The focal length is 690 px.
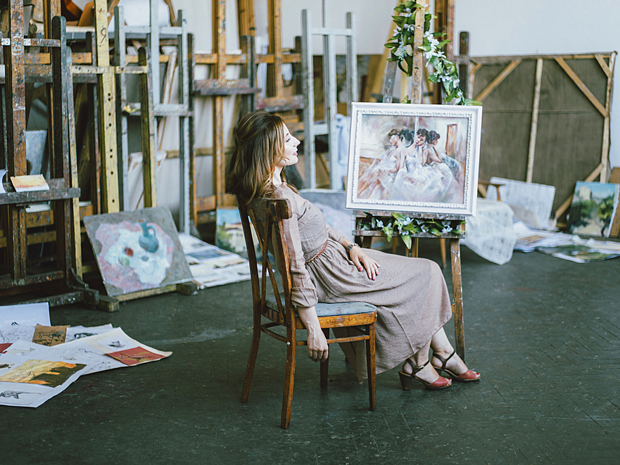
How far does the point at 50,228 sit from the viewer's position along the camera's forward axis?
18.4 feet

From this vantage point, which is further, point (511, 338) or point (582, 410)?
point (511, 338)

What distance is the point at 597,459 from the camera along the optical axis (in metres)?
2.43

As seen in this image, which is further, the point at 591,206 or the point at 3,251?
the point at 591,206

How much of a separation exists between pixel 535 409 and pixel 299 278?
3.81 ft

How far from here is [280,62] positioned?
6.26 m

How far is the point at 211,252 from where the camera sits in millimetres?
5565

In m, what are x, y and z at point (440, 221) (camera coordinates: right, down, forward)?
(0.66, -0.05, 3.47)

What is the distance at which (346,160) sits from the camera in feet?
22.7

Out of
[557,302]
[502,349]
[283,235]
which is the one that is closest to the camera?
[283,235]

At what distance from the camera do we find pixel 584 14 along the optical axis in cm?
673

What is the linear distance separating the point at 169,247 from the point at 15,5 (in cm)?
185

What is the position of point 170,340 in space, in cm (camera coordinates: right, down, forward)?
(-76, 59, 379)

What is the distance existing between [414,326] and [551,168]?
15.0ft

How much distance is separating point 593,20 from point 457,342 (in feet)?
15.3

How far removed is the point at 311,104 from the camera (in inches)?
244

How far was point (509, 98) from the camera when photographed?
7.00 meters

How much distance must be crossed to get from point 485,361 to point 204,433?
4.94 ft

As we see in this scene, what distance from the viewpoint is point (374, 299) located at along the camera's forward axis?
9.25 feet

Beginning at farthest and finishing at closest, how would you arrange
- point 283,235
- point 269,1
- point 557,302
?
1. point 269,1
2. point 557,302
3. point 283,235

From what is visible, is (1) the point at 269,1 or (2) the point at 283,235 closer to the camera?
(2) the point at 283,235

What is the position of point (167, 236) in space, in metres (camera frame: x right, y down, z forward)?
(-1.02, 0.03, 4.93)

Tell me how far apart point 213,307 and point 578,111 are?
4296 mm
